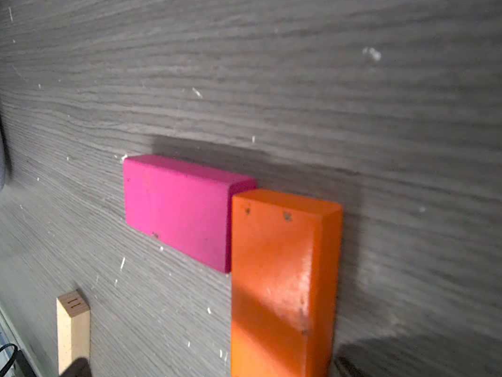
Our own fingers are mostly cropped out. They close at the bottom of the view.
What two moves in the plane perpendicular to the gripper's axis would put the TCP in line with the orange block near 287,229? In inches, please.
right 0.7 inches / up 1.7 inches

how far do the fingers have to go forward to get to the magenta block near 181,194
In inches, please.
1.4 inches

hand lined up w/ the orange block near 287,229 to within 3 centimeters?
no

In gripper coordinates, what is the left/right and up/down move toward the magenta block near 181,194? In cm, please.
left 1.3 centimeters / up 3.8 centimeters

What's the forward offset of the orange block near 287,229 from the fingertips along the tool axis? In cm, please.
0.7 centimeters

